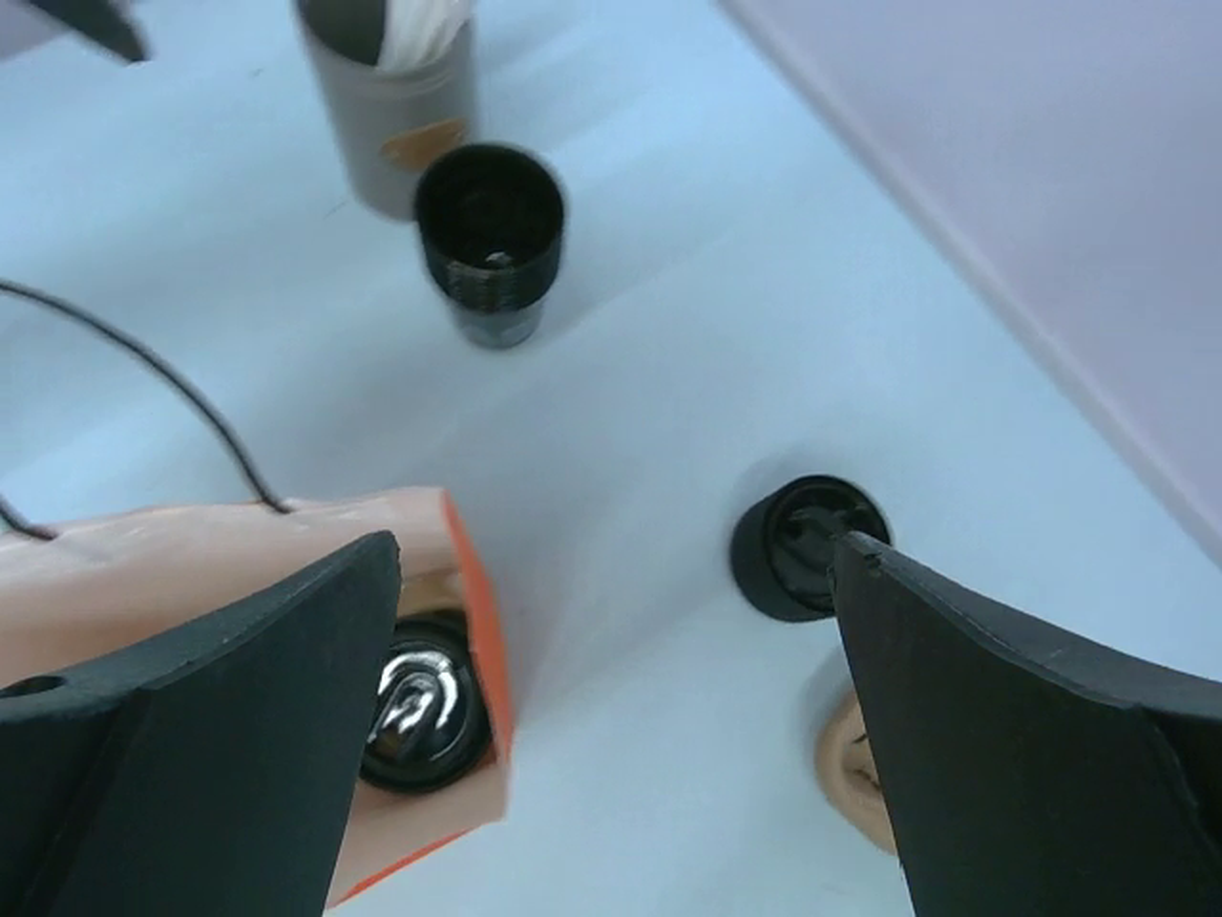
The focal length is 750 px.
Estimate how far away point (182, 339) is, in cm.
52.9
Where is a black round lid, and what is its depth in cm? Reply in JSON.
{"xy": [783, 545], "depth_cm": 47.9}
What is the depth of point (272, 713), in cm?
9.6
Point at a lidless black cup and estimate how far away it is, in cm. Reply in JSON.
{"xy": [489, 201], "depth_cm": 48.1}
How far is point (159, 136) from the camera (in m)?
0.567
